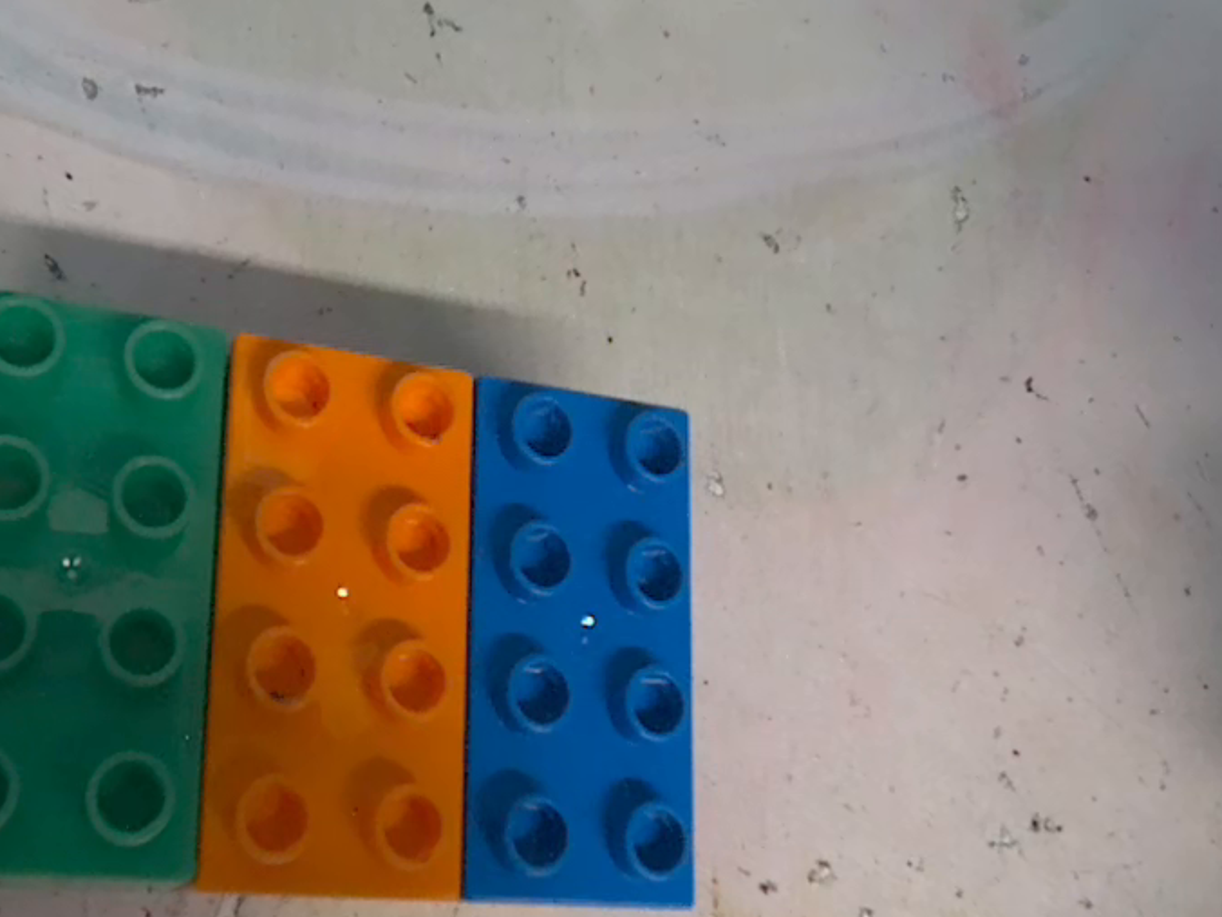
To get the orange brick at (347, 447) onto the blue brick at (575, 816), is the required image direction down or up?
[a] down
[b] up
a

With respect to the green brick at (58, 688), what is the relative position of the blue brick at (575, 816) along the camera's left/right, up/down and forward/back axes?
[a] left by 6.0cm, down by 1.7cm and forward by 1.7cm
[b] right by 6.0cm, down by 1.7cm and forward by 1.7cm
b

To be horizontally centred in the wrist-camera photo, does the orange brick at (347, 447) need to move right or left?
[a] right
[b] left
a

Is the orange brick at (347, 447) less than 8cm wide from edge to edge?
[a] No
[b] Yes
b

